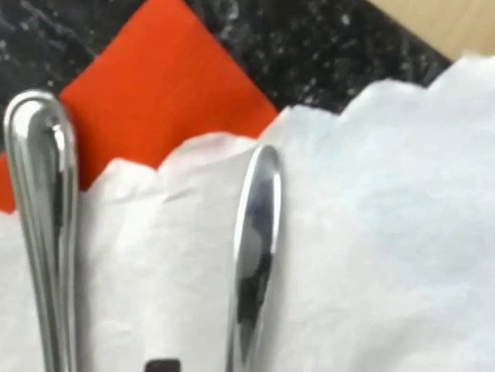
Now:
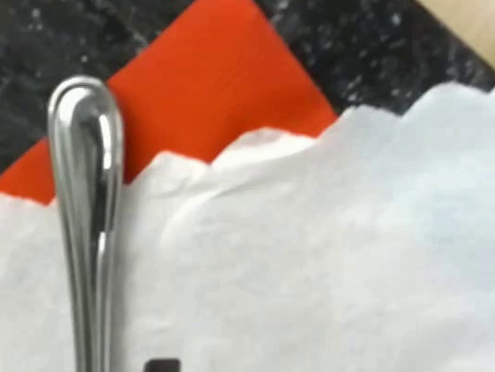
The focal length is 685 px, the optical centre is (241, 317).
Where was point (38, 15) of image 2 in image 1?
[5, 46]
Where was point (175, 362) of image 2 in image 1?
on the gripper
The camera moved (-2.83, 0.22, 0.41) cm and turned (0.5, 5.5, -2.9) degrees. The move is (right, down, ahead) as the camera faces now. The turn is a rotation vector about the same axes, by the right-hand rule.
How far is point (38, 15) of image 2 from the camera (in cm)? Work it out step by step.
Same point in image 1: (5, 46)
Lens distortion: small
Corrected for the turn = (5, 46) rotated by (-0.5, -5.5, 2.9) degrees = (-56, 29)
Shift in x = -56 - 38 = -94 px
Pixels from centre = -56 - 241 = -297 px
Depth = (focal length * move right - pixels from centre * move ahead) / shift = (685 * (-2.83) - (-297) * 0.41) / (-94) = (-1938.55 - (-121.77)) / (-94) = -1816.78 / (-94) = 19.3 cm
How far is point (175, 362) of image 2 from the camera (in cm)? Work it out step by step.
Same point in image 1: it moves with the camera, so can't triangulate
Depth ≈ 15.3 cm
